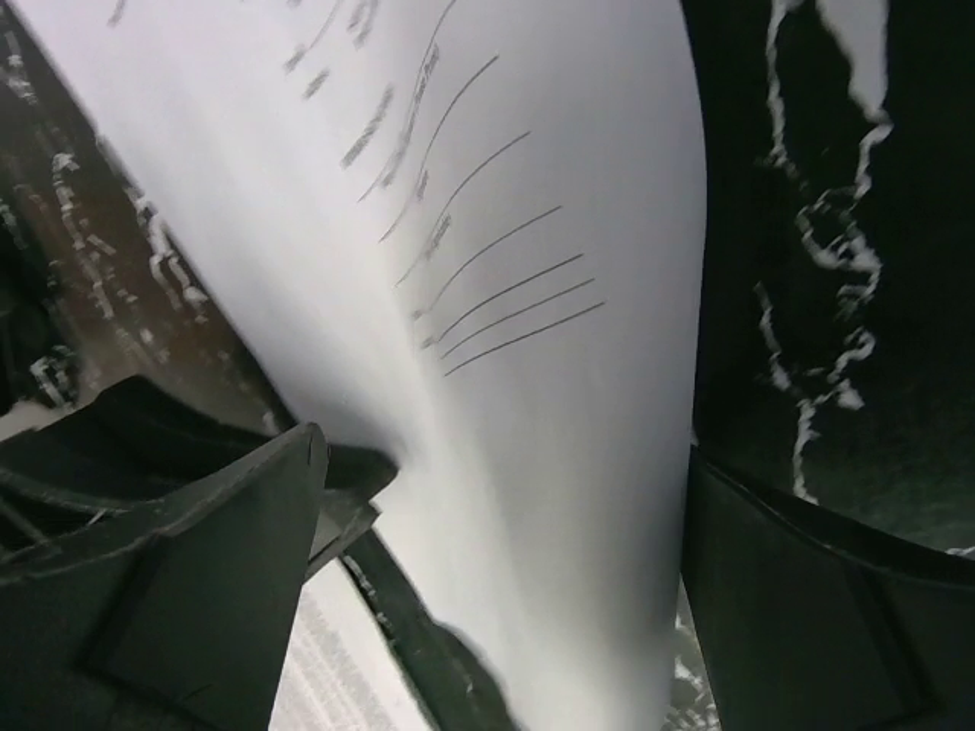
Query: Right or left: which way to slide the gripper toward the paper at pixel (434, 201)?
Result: left
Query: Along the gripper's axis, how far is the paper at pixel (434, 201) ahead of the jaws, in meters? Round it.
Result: around 0.05 m
